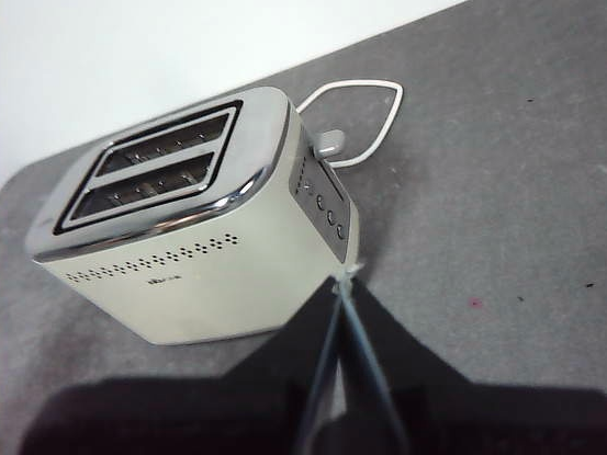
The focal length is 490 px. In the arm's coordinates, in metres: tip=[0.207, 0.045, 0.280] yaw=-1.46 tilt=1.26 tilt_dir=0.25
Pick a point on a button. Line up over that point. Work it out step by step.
Button: pixel (330, 140)
Going straight down, the gripper lands: below the image
Offset right in the image ≈ -0.070 m
Offset up in the image ≈ 0.266 m
Image right, in the arm's axes = (cos(yaw), sin(yaw)) = (cos(-1.46), sin(-1.46)) = (0.111, -0.994)
Image up, in the arm's axes = (-sin(yaw), cos(yaw)) = (0.994, 0.111)
Move = offset right · image right + offset up · image up = -0.070 · (0.111, -0.994) + 0.266 · (0.994, 0.111) = (0.257, 0.099) m
Goal = tip + move = (0.207, 0.045) + (0.257, 0.099) = (0.464, 0.144) m
Length of the move = √(0.257² + 0.099²) = 0.275 m
Lined up to begin with (within 0.02 m)? 0.275 ≥ 0.02, so no
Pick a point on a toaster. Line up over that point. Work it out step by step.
Toaster: pixel (176, 226)
Going straight down, the gripper lands: below the image
Offset right in the image ≈ -0.174 m
Offset up in the image ≈ 0.170 m
Image right, in the arm's axes = (cos(yaw), sin(yaw)) = (cos(-1.46), sin(-1.46)) = (0.111, -0.994)
Image up, in the arm's axes = (-sin(yaw), cos(yaw)) = (0.994, 0.111)
Move = offset right · image right + offset up · image up = -0.174 · (0.111, -0.994) + 0.170 · (0.994, 0.111) = (0.150, 0.192) m
Goal = tip + move = (0.207, 0.045) + (0.150, 0.192) = (0.357, 0.237) m
Length of the move = √(0.150² + 0.192²) = 0.244 m
Lined up to begin with (within 0.02 m)? 0.244 ≥ 0.02, so no
